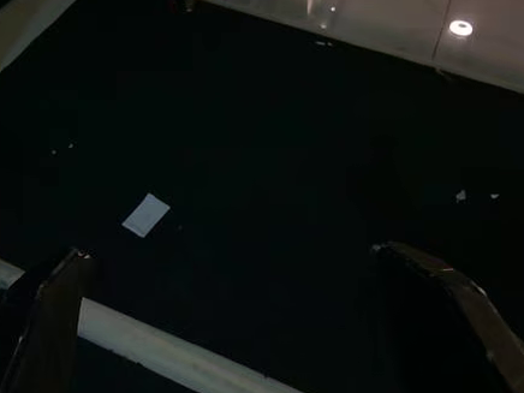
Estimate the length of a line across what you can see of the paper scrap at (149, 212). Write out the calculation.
Actual size ~ 8.2 cm
Edges: (133, 231), (159, 201)
Apparent size = sqrt((159 - 133)**2 + (231 - 201)**2) = 40 px
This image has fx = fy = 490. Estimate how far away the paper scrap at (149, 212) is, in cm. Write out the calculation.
Distance = focal length * actual size / apparent size = 490 * 8.2 / 40 = 100.4 cm
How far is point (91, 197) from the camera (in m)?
1.008
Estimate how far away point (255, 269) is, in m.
0.929
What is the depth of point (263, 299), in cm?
89.9
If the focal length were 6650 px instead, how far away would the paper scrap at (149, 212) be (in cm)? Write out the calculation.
Distance = focal length * actual size / apparent size = 6650 * 8.2 / 40 = 1363.2 cm
